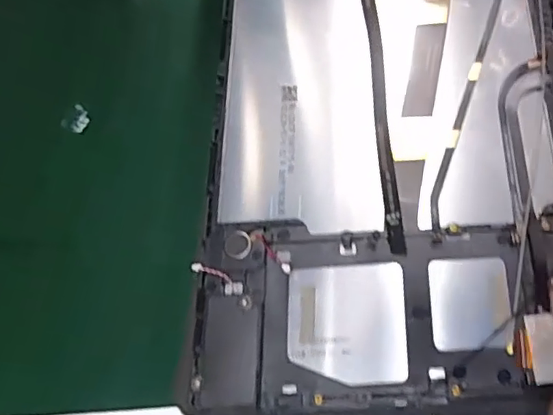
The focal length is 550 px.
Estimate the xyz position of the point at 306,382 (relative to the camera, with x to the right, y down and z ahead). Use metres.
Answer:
(0.012, 0.060, 0.196)

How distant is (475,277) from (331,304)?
5.4cm

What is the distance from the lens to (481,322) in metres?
0.187

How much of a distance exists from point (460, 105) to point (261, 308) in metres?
0.111

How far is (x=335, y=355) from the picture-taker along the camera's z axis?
197mm

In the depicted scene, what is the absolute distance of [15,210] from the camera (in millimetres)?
463

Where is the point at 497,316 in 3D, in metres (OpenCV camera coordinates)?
(0.078, 0.039, 0.186)

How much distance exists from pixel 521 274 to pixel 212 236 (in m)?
0.116

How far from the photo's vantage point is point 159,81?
391mm

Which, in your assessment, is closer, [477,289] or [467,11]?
[477,289]

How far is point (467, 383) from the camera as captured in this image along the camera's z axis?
7.13 inches

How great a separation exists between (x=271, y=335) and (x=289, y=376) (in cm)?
1.5

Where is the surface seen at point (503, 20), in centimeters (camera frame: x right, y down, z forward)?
(9.9, -8.2, 22.2)

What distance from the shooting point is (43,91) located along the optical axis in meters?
0.472

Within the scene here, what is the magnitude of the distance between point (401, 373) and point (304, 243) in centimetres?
5.9

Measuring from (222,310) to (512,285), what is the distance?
0.105 m

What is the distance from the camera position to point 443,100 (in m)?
0.217

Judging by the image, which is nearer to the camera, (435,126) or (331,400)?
(331,400)

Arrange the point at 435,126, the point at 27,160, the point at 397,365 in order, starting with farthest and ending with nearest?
the point at 27,160 → the point at 435,126 → the point at 397,365

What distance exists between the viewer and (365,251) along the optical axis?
0.205 m

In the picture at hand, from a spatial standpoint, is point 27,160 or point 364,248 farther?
point 27,160

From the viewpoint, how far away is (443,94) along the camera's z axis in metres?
0.217

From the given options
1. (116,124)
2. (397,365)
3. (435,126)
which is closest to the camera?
(397,365)
